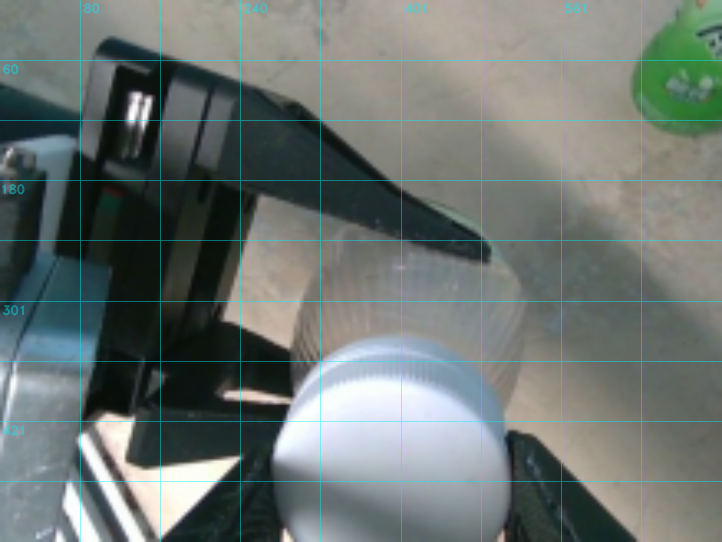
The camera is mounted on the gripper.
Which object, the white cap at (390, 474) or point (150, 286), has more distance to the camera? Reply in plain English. Point (150, 286) lies farther out.
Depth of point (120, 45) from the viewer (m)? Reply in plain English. Somewhere near 0.122 m.
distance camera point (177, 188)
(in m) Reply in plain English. Around 0.124 m.
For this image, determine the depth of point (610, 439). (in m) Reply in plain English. Estimated at 0.291 m.
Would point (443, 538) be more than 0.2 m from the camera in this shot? nope
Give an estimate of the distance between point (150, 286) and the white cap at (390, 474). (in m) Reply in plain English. About 0.079 m apart.
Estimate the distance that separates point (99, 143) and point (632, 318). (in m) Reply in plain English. ~0.292 m
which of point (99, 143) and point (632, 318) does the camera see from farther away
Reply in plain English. Point (632, 318) is further.
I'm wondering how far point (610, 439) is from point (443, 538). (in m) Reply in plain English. 0.249 m or so.
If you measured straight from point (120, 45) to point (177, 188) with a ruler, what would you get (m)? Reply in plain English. About 0.033 m.
